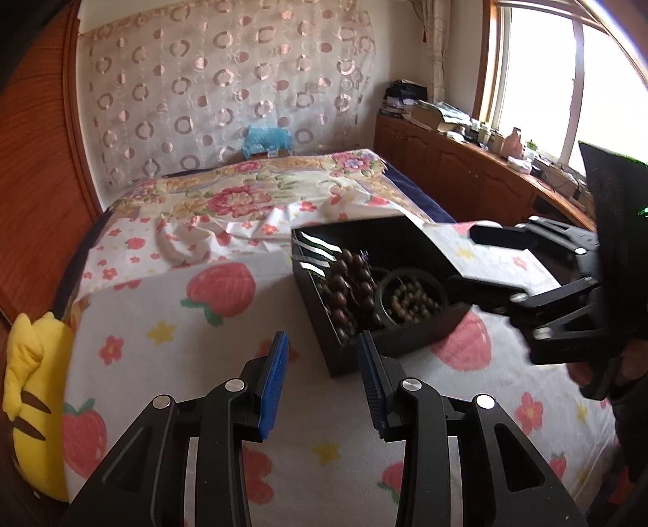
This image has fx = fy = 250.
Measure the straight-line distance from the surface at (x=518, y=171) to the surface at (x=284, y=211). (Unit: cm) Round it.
124 centimetres
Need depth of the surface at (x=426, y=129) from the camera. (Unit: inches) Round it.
56 inches
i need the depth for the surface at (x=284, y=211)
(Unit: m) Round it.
0.86 metres
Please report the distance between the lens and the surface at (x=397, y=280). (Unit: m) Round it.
0.24 metres
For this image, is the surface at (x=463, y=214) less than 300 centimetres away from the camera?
yes
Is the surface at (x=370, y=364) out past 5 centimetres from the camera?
yes
